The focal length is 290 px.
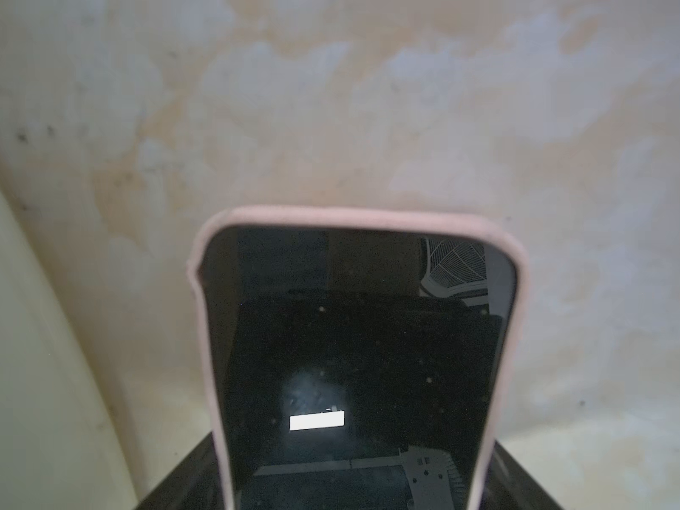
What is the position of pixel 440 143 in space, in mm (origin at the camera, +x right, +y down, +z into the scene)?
(23, -24, 65)

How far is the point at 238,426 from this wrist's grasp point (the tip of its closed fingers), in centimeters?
3.5

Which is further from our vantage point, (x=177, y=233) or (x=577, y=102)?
(x=177, y=233)

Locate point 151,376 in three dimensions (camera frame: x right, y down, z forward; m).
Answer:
(-0.067, 0.041, 0.102)

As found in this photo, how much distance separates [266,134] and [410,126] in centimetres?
3.4

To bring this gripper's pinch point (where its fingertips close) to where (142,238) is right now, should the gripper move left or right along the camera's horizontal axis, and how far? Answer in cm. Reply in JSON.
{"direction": "left", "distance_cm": 5.9}

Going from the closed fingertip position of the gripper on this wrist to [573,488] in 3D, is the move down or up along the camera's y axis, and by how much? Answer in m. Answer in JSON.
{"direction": "down", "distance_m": 0.022}

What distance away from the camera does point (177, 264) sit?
0.084 metres

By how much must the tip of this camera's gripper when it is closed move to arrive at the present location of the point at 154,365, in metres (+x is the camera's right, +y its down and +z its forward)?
(-0.068, -0.019, 0.007)

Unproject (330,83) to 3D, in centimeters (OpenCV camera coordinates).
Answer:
(-0.2, -3.6, 6.5)

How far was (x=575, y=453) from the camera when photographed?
0.089 metres

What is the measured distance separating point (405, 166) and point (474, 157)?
15 mm

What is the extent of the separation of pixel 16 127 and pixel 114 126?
0.025 metres

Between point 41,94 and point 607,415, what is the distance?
0.174 meters

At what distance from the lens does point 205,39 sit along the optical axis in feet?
0.214

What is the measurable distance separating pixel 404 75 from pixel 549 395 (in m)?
0.092

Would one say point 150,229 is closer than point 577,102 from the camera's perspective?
No

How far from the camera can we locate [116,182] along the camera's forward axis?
0.254 feet

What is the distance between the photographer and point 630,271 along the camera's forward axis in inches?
2.68

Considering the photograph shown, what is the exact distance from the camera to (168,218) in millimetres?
79

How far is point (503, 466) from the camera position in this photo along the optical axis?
0.068 meters

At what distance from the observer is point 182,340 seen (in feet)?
0.313

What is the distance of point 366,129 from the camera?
6.8cm

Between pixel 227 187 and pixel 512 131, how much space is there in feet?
0.223
